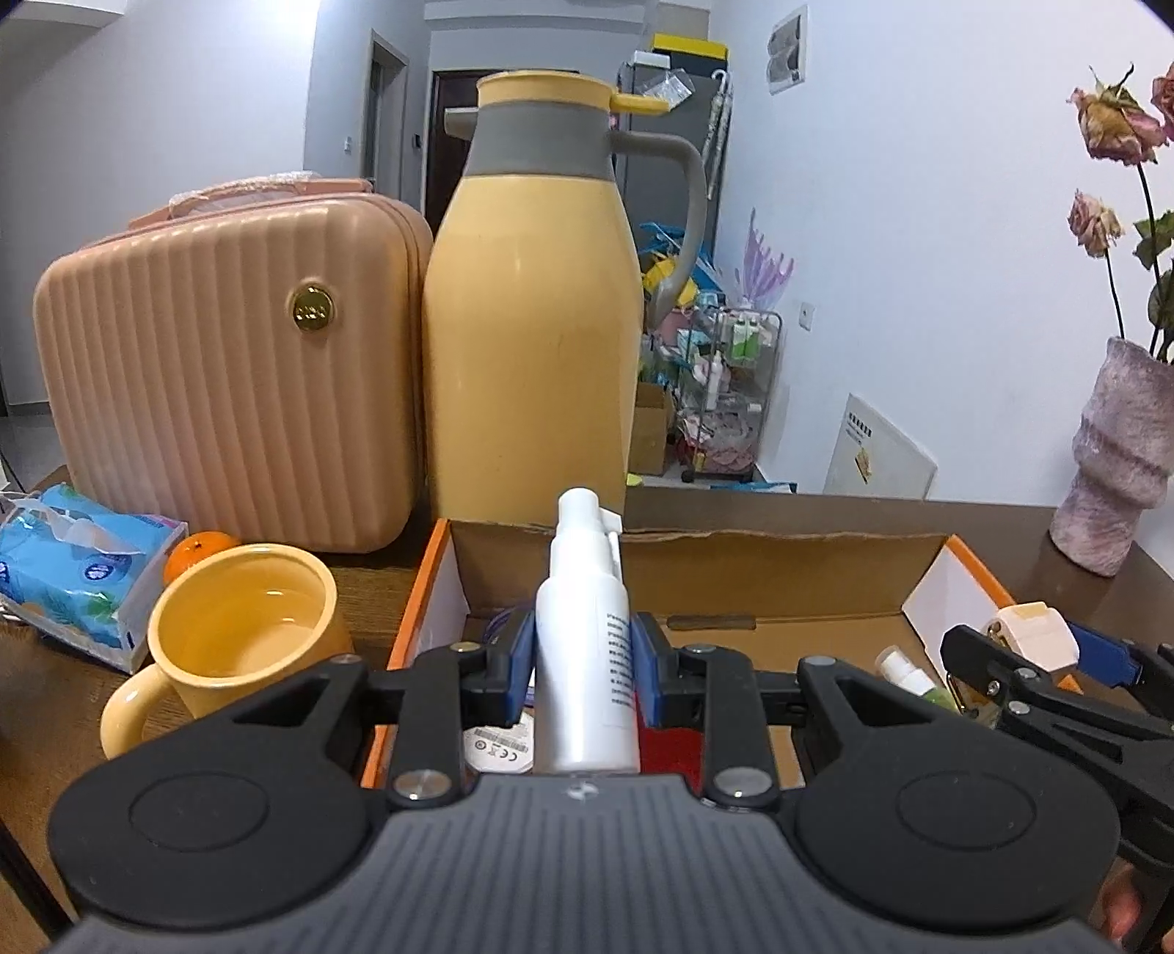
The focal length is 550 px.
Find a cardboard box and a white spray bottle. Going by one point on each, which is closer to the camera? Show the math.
Cardboard box: pixel (771, 573), depth ≈ 31.6 cm
White spray bottle: pixel (585, 646), depth ≈ 13.2 cm
Comparison: 13.2 < 31.6
Answer: white spray bottle
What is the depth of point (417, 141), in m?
3.485
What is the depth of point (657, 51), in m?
2.218
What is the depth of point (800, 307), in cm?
167.3
